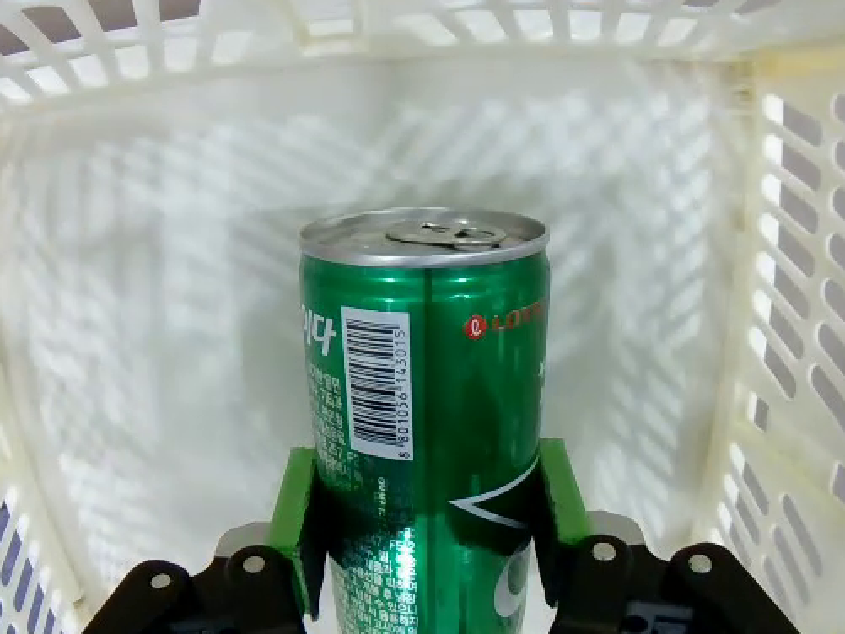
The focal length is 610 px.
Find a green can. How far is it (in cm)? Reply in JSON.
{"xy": [427, 403], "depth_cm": 11.1}
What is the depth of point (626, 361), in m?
0.180
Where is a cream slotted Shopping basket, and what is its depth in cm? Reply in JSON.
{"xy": [112, 285], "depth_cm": 16.1}
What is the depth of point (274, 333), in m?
0.170
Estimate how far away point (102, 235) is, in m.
0.157
